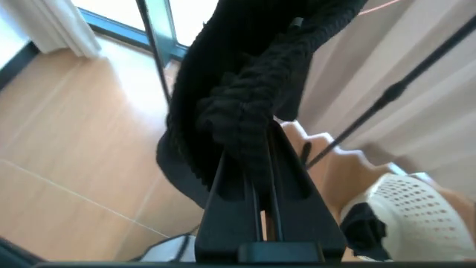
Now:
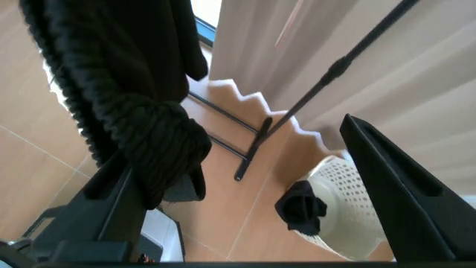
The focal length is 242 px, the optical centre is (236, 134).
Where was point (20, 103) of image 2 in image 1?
[78, 164]
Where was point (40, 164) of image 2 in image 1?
[101, 219]
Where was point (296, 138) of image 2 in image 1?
[338, 159]
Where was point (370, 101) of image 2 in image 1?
[415, 113]
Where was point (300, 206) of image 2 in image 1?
[364, 230]
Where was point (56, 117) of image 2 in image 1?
[110, 173]
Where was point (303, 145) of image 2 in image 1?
[346, 165]
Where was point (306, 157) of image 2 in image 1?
[353, 176]
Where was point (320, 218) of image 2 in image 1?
[382, 239]
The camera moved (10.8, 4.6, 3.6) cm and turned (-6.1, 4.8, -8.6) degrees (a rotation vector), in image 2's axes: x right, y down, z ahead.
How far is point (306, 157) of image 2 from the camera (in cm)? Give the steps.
In image 1: (353, 176)
Lens distortion: small
Corrected for the turn = (353, 176) rotated by (6.1, -4.8, 8.6) degrees = (322, 164)
Parallax in x = 322 - 306 = 16 px
Pixels from centre = 322 - 236 = 86 px
Depth = (focal length * move right - pixels from centre * move ahead) / parallax = (242 * 10.8 - 86 * 3.6) / 16 = (2613.6 - 309.6) / 16 = 2304 / 16 = 144.0 cm
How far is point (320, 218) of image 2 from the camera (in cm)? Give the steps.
In image 1: (382, 239)
Lens distortion: small
Corrected for the turn = (382, 239) rotated by (6.1, -4.8, 8.6) degrees = (337, 223)
Parallax in x = 337 - 320 = 17 px
Pixels from centre = 337 - 236 = 101 px
Depth = (focal length * move right - pixels from centre * move ahead) / parallax = (242 * 10.8 - 101 * 3.6) / 17 = (2613.6 - 363.6) / 17 = 2250 / 17 = 132.4 cm
